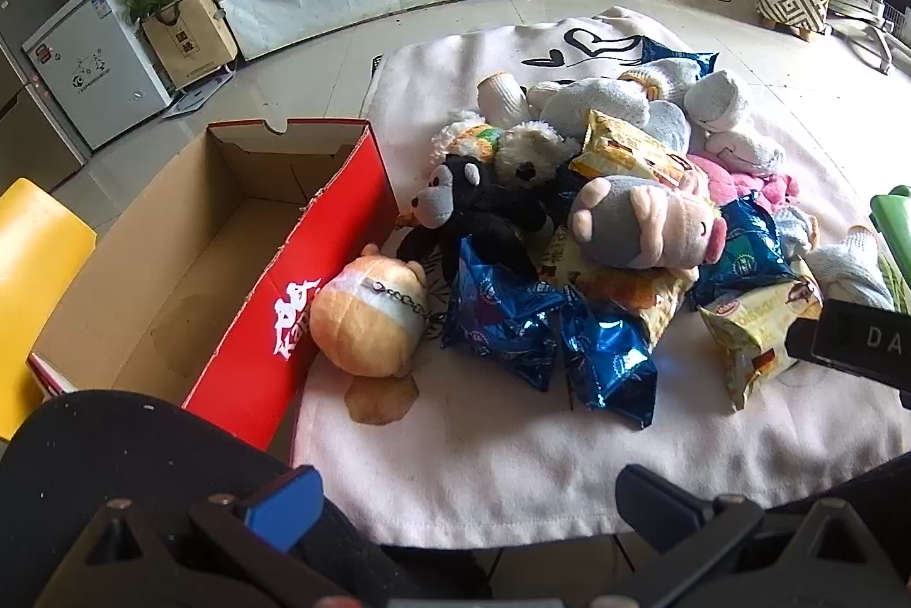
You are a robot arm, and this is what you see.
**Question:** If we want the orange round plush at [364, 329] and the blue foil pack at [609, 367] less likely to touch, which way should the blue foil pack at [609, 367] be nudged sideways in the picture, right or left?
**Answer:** Right

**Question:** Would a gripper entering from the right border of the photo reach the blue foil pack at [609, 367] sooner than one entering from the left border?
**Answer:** Yes

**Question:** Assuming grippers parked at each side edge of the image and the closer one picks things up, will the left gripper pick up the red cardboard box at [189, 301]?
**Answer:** Yes

